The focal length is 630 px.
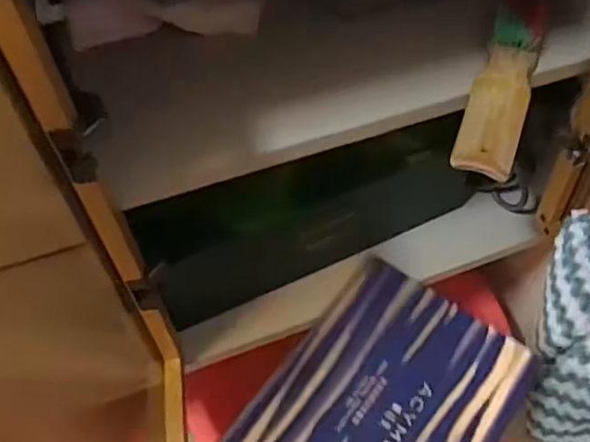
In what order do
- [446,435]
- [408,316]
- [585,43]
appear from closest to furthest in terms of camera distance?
[446,435] → [408,316] → [585,43]

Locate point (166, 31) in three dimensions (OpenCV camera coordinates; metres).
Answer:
(-0.097, -0.143, 0.483)

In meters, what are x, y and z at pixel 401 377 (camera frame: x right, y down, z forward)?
(0.057, 0.083, 0.336)

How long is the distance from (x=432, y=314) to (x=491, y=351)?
0.123 ft

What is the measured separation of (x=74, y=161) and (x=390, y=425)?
0.21m

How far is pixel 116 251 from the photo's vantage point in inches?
15.64

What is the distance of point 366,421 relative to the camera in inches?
12.81

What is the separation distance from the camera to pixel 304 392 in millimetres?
338

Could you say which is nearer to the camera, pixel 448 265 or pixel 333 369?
pixel 333 369

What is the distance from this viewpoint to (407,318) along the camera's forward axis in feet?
1.17

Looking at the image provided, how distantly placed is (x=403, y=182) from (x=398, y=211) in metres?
0.04

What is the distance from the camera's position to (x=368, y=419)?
0.33 m

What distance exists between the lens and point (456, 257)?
58.3 cm

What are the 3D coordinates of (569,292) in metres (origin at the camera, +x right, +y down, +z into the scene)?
(0.151, 0.039, 0.338)

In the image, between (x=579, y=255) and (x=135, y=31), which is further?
(x=135, y=31)

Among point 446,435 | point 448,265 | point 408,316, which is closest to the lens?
point 446,435

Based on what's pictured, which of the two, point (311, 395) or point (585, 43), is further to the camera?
point (585, 43)

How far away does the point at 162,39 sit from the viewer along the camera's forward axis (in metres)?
0.48

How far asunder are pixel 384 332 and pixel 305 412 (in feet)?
0.20

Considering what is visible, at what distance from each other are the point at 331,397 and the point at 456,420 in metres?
0.07

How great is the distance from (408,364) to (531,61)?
0.24m

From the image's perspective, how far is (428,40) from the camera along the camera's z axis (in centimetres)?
49.3

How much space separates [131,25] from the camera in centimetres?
46.8
